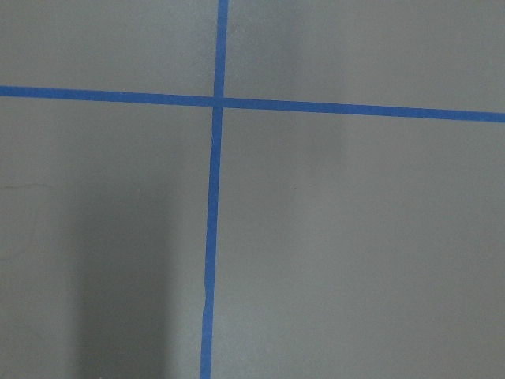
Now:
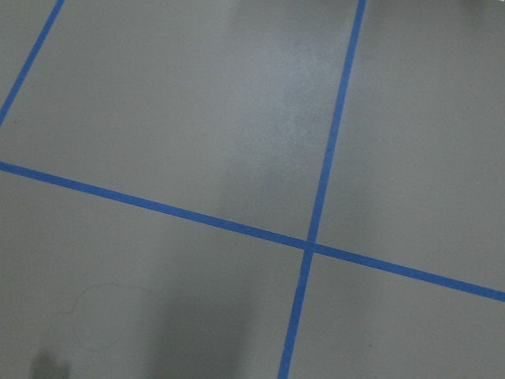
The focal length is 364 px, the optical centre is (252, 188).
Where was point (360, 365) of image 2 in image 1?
[288, 210]
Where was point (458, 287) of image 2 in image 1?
[378, 114]
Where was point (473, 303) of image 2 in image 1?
[394, 127]
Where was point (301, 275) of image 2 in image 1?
[213, 134]
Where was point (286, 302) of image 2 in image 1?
[203, 164]
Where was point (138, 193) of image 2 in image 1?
[7, 80]
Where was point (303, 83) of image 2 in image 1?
out of view
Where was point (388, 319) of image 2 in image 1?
[311, 160]
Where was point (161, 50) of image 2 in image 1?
out of view
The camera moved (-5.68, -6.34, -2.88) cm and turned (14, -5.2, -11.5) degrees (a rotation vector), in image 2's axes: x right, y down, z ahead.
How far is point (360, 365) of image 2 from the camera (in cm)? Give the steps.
In image 1: (288, 210)
Lens distortion: small
With the camera's turn undone = (288, 210) rotated by (-14, 5.2, 11.5) degrees = (310, 314)
Parallax in y = 314 - 365 = -51 px
Pixels from centre = 314 - 188 = 126 px
Depth = (focal length * move down - pixels from centre * move ahead) / parallax = (364 * (-6.34) - 126 * (-2.88)) / (-51) = (-2307.76 - (-362.88)) / (-51) = -1944.88 / (-51) = 38.1 cm
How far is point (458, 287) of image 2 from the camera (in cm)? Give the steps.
In image 1: (378, 114)
Lens distortion: small
With the camera's turn undone = (378, 114) rotated by (-14, 5.2, 11.5) degrees = (418, 233)
Parallax in y = 233 - 287 = -54 px
Pixels from centre = 233 - 188 = 45 px
Depth = (focal length * move down - pixels from centre * move ahead) / parallax = (364 * (-6.34) - 45 * (-2.88)) / (-54) = (-2307.76 - (-129.6)) / (-54) = -2178.16 / (-54) = 40.3 cm
